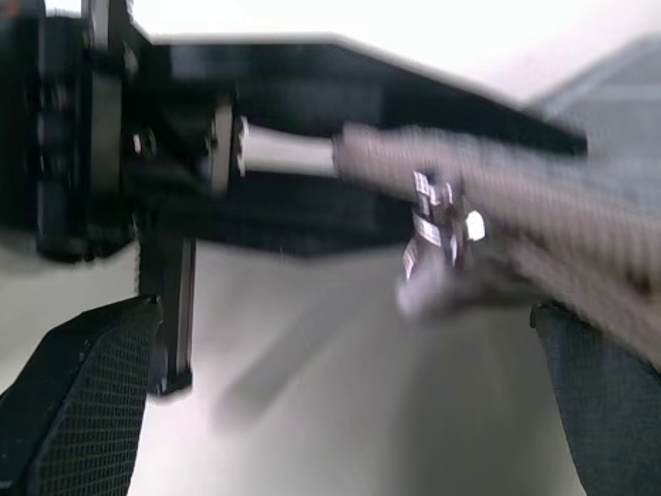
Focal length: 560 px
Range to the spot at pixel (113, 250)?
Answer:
107 mm.
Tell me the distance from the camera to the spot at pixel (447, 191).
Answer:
78 mm.
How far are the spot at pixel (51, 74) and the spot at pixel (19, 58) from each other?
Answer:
6 mm.
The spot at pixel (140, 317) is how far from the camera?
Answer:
85 mm.
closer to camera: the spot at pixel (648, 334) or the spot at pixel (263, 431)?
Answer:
The spot at pixel (648, 334).
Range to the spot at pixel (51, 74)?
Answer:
92 mm.
